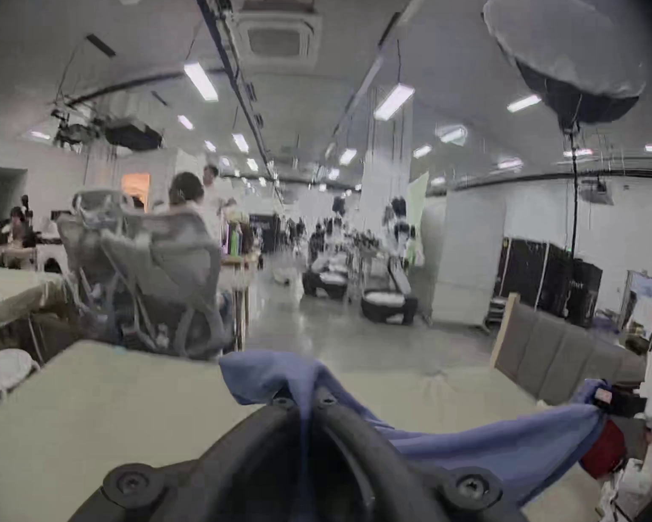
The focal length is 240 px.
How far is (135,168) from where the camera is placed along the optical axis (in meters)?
5.164

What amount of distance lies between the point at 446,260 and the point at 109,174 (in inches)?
328.23

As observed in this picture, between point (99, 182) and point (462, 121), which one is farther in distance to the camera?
point (462, 121)

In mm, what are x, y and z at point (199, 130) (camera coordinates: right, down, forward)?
(-3812, -4208, 6214)

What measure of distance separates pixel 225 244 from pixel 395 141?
5.439 meters

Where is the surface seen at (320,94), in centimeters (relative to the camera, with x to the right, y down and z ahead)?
(-3.1, -458.8, 569.6)

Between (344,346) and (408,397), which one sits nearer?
(408,397)

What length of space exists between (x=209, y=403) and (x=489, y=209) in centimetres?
359.6

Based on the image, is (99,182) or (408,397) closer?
(408,397)

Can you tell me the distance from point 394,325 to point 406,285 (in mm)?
533

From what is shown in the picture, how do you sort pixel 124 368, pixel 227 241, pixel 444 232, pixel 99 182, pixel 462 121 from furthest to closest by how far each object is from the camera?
pixel 462 121 → pixel 99 182 → pixel 444 232 → pixel 227 241 → pixel 124 368

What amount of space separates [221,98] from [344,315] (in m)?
6.462

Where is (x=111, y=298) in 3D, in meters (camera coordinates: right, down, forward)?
(-1.132, 0.171, 0.925)

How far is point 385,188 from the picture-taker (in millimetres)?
5715

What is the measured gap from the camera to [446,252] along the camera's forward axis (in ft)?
9.503

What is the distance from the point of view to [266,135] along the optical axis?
722.0cm

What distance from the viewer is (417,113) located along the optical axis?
18.949 ft

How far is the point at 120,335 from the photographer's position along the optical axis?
0.950m

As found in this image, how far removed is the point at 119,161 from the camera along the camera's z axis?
16.454 feet

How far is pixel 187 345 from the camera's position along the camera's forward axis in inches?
34.60

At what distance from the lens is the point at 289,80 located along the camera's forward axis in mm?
5178

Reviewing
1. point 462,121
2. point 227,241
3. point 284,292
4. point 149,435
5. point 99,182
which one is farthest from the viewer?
point 462,121

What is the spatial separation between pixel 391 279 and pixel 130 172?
7.293 metres
